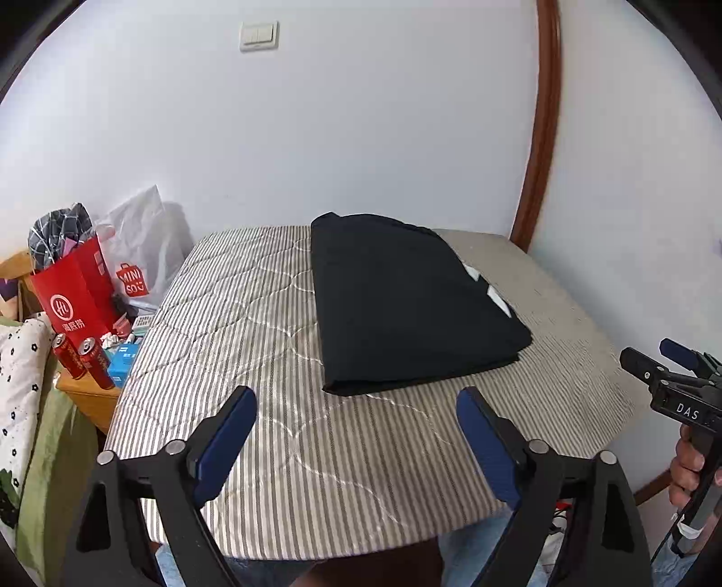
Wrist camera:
### Depth estimate for the white Miniso bag, please. No need to be exact. Don't use digits. Write "absent" for anything that's not in the picture.
Forty-nine centimetres

### How far back from the lens is the surface at x=261, y=386? No need to be exact. Don't use digits.
Thirty centimetres

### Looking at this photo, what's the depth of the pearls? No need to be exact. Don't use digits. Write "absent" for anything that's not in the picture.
absent

### Give me the range from the camera to the black garment. No need to be exact. Don't use digits. Write "absent" for anything that's not in the picture.
Thirty-seven centimetres

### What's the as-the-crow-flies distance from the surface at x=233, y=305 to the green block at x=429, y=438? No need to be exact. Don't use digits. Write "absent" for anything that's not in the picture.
absent

### In this picture, how far from the camera is the surface at x=399, y=270? No need to be exact. Don't use digits.
Forty-two centimetres

### What's the depth of the striped quilted table cover at x=253, y=325 in this frame? No need to be exact. Don't use digits. Write "absent" for anything that's not in the picture.
Thirty-eight centimetres

